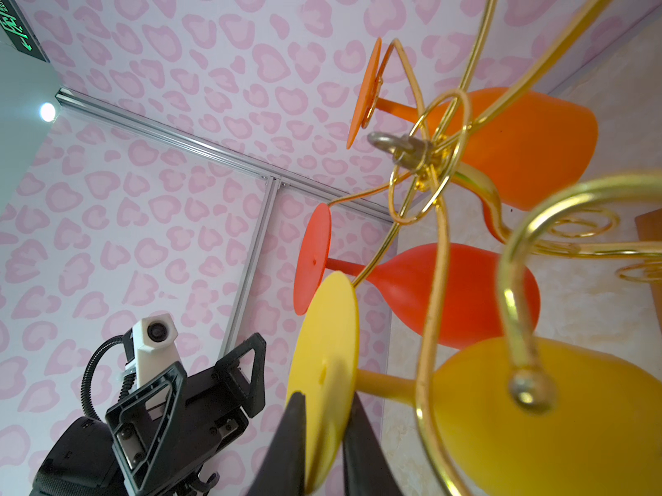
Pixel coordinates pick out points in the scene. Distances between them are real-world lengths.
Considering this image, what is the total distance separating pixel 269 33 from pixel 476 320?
0.536m

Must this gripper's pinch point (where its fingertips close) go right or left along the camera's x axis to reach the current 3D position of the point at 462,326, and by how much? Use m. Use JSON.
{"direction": "right", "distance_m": 0.102}

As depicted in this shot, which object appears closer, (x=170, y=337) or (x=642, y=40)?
(x=170, y=337)

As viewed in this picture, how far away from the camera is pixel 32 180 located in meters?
0.627

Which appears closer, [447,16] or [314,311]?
[314,311]

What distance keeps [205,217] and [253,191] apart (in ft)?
0.493

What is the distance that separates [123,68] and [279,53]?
379 mm

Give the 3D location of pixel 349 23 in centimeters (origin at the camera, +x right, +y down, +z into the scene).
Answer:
(2.9, -33.9, 45.1)

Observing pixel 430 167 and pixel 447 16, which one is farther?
pixel 447 16

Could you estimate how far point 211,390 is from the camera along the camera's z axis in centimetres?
27.7

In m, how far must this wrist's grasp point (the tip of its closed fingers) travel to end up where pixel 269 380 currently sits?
0.657

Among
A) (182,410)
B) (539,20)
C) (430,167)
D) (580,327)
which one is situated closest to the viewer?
(430,167)

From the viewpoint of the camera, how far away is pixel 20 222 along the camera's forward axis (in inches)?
23.56

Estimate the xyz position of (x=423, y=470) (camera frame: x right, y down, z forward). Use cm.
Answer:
(16.4, 37.2, 49.8)

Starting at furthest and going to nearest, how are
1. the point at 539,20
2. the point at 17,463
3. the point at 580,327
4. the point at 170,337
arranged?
the point at 17,463
the point at 539,20
the point at 580,327
the point at 170,337

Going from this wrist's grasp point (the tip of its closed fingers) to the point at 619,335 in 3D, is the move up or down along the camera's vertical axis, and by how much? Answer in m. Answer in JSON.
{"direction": "down", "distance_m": 0.035}

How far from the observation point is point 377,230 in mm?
900

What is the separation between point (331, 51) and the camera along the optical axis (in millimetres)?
495

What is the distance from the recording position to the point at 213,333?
66.6 centimetres

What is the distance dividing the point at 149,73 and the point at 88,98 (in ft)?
0.742

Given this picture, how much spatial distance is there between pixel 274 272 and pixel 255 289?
0.067m

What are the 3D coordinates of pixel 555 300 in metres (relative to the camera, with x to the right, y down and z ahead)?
(0.290, 0.064, 0.370)

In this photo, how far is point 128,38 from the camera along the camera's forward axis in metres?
0.540

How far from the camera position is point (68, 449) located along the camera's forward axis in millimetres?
244

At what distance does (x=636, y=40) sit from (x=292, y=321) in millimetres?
749

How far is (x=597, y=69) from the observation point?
15.84 inches

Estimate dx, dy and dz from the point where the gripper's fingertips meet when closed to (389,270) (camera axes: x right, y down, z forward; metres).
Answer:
(0.048, -0.035, 0.115)
